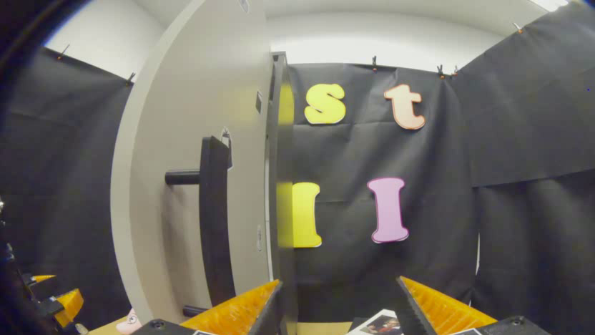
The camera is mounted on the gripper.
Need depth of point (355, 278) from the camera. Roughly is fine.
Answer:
~78 centimetres
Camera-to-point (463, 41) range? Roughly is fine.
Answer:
~92 centimetres
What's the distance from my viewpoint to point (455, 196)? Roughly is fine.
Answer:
~78 centimetres
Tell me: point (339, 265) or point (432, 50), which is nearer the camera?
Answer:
point (339, 265)
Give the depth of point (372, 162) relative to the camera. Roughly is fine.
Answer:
~91 centimetres
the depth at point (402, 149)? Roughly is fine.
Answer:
~90 centimetres
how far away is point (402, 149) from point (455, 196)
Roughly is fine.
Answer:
~32 centimetres
